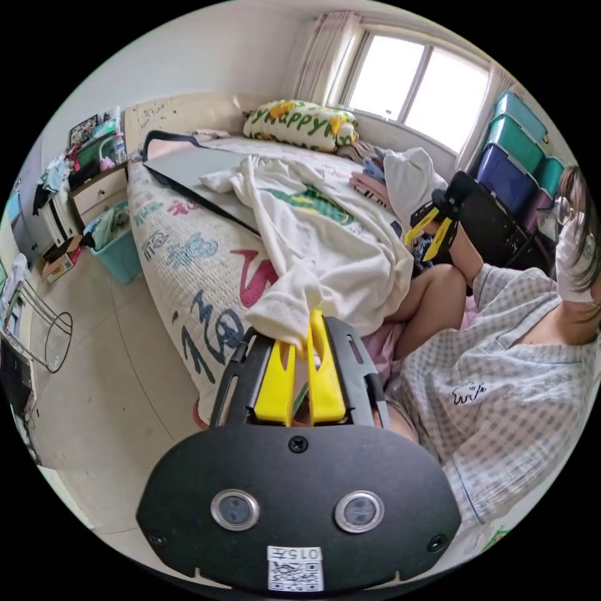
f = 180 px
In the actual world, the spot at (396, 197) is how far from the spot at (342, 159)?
88.3 cm
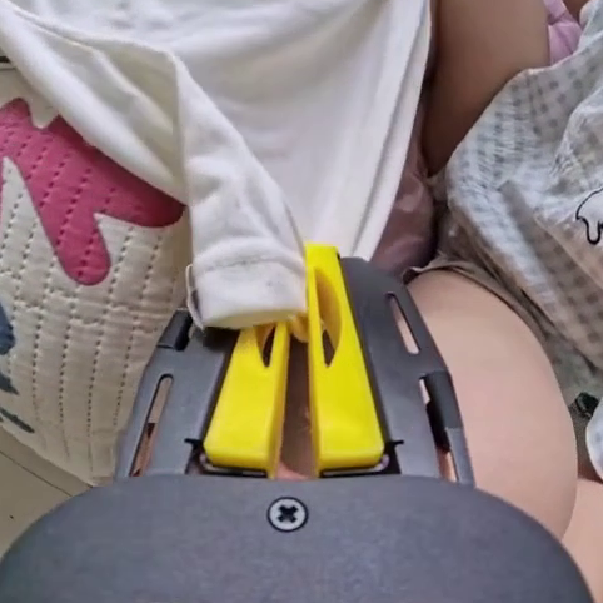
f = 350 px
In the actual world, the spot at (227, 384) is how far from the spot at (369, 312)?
4.1 cm
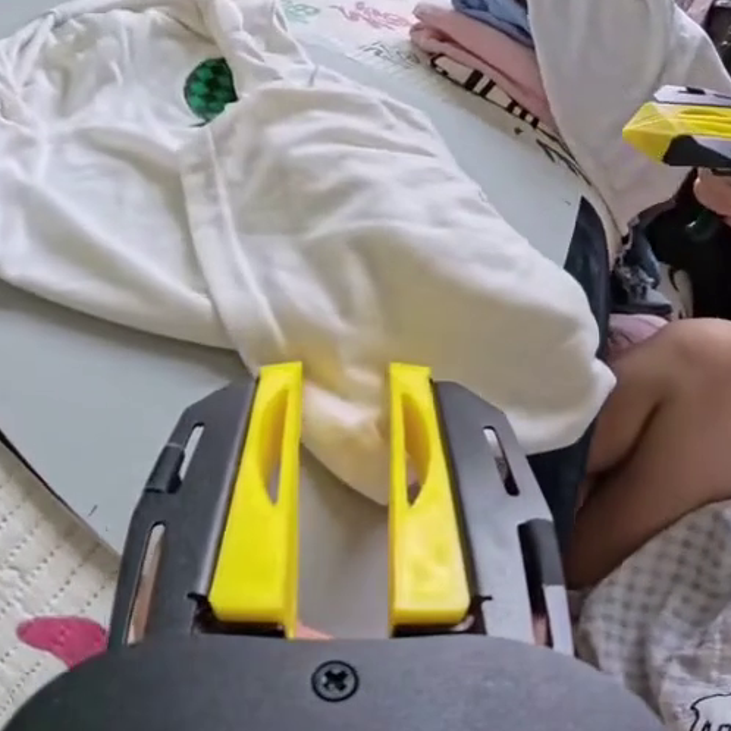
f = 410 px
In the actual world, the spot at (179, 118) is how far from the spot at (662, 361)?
46.7 cm
